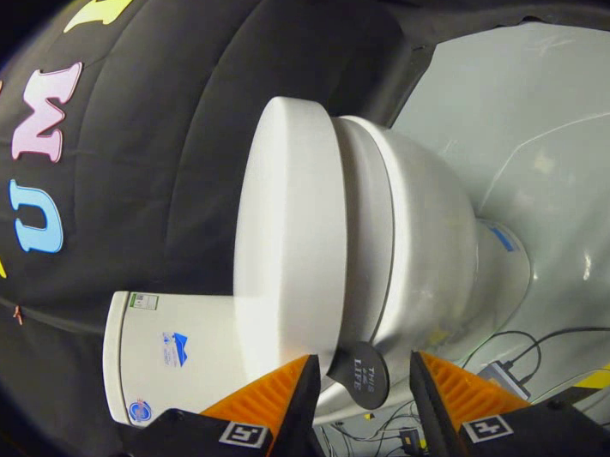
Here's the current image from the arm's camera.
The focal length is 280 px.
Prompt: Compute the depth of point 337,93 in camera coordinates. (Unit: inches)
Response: It's 29.8 inches away.

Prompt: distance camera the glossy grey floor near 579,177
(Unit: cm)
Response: The depth is 27.4 centimetres.

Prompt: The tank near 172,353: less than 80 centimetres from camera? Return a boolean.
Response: True

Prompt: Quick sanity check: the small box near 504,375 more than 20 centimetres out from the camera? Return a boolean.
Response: True

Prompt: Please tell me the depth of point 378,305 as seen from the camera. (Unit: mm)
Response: 144 millimetres.

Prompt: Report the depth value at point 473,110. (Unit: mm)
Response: It's about 506 millimetres away.

